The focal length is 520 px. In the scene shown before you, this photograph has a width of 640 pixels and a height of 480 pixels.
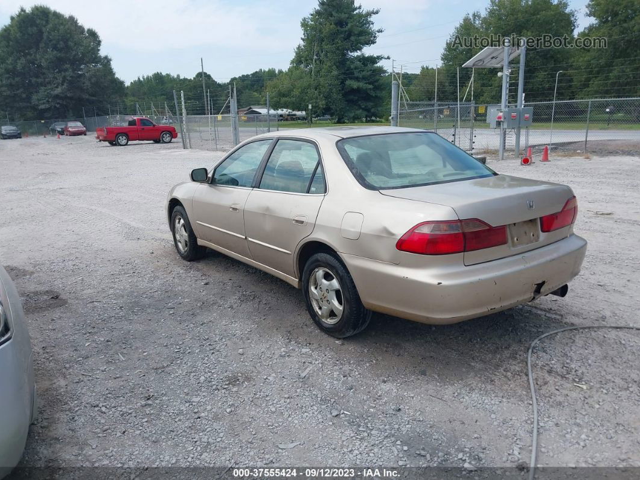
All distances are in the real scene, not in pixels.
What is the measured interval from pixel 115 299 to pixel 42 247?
2.81 meters

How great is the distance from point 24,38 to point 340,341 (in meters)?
70.8

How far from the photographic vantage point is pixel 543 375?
3.37 meters

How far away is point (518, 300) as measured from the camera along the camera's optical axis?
3.45 meters

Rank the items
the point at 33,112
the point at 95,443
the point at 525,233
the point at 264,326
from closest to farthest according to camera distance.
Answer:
the point at 95,443
the point at 525,233
the point at 264,326
the point at 33,112

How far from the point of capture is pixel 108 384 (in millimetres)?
3500

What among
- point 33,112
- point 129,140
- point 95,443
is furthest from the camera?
point 33,112

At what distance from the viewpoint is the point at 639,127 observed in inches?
1016

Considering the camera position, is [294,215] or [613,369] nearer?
[613,369]

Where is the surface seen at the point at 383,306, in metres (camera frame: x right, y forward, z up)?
(0.42, 3.47, -0.45)

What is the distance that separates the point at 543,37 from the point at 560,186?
5395 cm

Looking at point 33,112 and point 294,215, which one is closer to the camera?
point 294,215

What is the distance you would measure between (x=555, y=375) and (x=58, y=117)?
67.0 metres

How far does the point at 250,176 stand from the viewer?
4895mm

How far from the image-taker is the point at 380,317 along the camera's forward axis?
4.36 meters

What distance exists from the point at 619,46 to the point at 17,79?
62648mm

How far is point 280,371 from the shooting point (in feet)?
11.8

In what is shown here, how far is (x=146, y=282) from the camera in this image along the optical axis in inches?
219

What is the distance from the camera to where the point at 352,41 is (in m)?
55.4

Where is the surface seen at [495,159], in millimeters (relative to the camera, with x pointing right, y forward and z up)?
(5438, 16015, 2490)

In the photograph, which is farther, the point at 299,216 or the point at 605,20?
the point at 605,20

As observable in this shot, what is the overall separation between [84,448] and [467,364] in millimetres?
2449

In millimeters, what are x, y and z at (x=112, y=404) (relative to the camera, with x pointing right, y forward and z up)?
(-1315, 3266, -1042)
